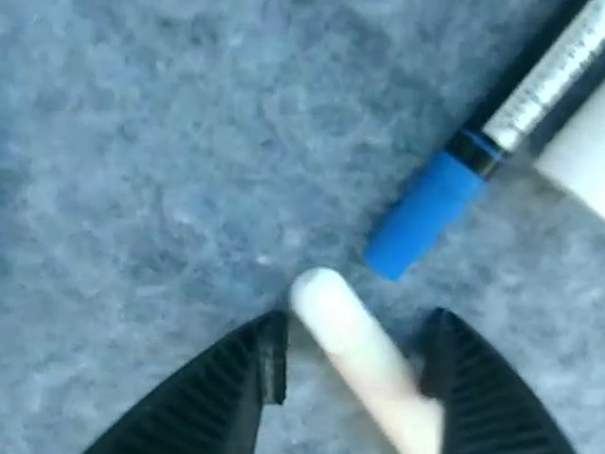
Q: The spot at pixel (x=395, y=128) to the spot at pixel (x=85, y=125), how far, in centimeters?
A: 6.2
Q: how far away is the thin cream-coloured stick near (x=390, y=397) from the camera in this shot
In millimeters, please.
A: 124
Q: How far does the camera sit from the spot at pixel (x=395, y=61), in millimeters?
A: 108
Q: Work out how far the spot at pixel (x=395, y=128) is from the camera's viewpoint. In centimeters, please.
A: 11.2
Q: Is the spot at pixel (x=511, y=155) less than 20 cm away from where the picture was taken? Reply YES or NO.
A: YES
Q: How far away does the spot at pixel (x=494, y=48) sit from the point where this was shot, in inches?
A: 4.2
